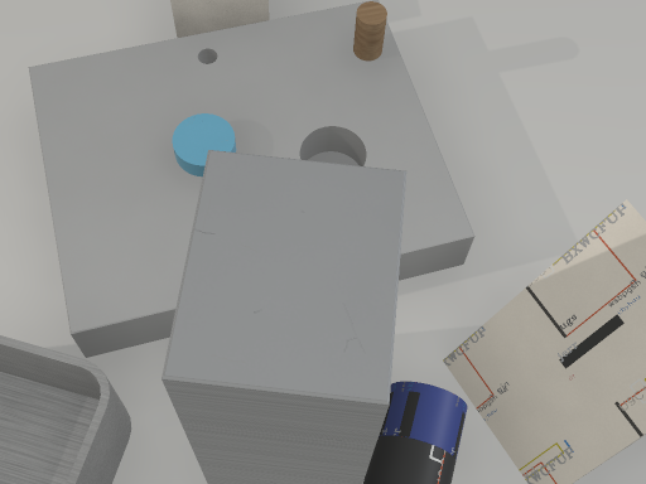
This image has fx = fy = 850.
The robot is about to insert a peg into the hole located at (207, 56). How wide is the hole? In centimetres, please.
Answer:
1.0 cm.
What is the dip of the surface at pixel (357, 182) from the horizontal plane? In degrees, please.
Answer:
0°.
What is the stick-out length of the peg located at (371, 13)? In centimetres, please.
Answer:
2.6 cm.
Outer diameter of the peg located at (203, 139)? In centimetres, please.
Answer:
2.8 cm.
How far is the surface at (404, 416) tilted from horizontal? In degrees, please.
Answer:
29°.
